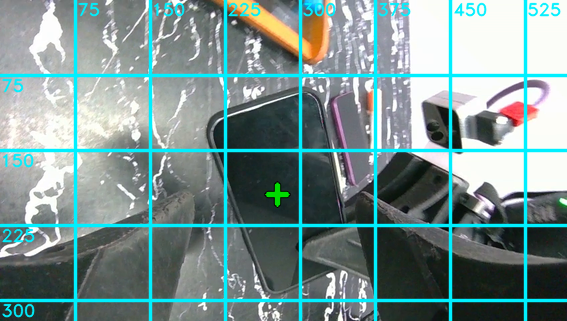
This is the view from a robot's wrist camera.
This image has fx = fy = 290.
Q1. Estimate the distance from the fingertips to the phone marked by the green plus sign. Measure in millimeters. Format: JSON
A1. {"estimate_mm": 40}

